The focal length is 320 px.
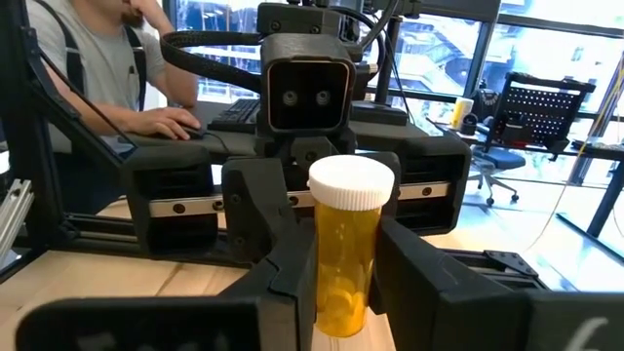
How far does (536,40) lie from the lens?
3204 mm

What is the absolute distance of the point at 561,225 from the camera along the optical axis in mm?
2757

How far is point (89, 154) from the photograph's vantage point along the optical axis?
0.398m

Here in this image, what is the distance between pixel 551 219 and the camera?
2826 mm

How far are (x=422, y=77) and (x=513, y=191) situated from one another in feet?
4.937

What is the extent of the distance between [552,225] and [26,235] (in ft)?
11.089

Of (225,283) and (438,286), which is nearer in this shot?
(438,286)

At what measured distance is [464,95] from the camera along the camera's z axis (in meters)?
3.425

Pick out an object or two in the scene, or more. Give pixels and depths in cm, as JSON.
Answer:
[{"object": "cap", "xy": [352, 185], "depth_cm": 9.0}]

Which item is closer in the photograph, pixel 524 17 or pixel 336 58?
pixel 336 58

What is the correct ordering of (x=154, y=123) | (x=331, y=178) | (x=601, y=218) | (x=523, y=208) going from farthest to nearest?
(x=523, y=208), (x=601, y=218), (x=154, y=123), (x=331, y=178)

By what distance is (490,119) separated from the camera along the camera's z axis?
80.37 inches

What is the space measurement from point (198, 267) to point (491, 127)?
197.0cm

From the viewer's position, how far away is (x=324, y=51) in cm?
17.5

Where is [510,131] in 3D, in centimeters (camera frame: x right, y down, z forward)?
(115.3, -27.0, 189.0)

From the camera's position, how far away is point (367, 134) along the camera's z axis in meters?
0.803

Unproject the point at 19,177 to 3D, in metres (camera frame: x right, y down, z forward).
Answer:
(-0.390, 0.002, 0.408)

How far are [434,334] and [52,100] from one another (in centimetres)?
48.2
